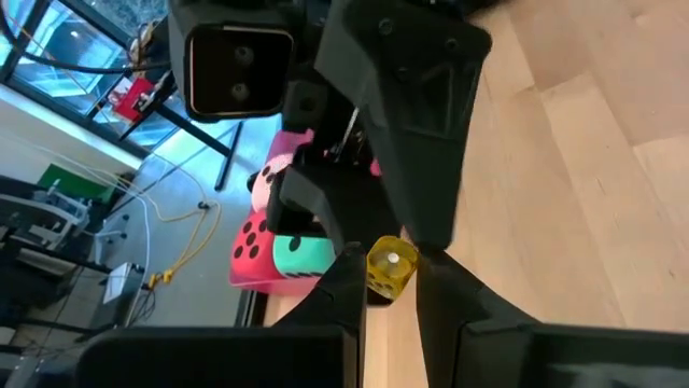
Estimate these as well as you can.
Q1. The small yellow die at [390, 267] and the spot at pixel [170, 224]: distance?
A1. 11.2 feet

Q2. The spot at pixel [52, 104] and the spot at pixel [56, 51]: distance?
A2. 2.5 feet

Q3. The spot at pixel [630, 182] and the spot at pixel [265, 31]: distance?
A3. 0.9 feet

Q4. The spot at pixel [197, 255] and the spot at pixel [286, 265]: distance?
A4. 7.9 feet

